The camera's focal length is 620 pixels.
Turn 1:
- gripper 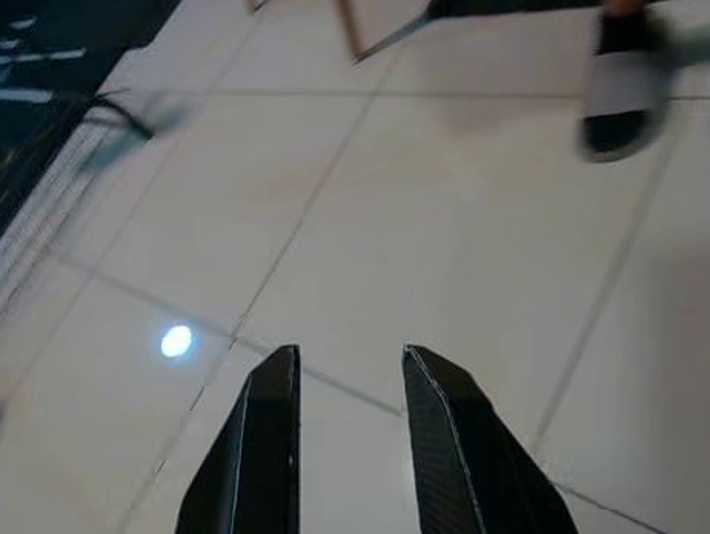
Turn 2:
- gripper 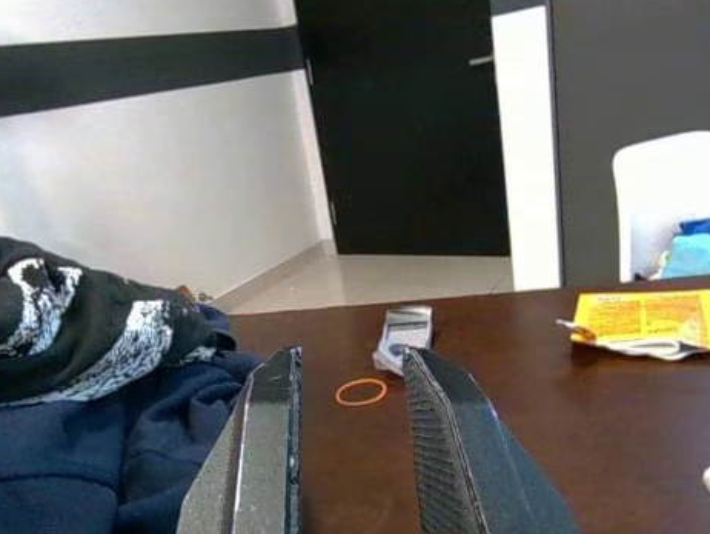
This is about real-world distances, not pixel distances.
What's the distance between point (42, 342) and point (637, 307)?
Approx. 0.538 m.
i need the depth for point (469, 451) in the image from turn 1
Approx. 0.080 m.
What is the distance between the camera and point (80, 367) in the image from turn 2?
Approx. 0.205 m.
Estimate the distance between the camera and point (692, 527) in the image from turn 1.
Approx. 0.677 m.
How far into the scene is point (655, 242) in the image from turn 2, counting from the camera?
Approx. 1.193 m.
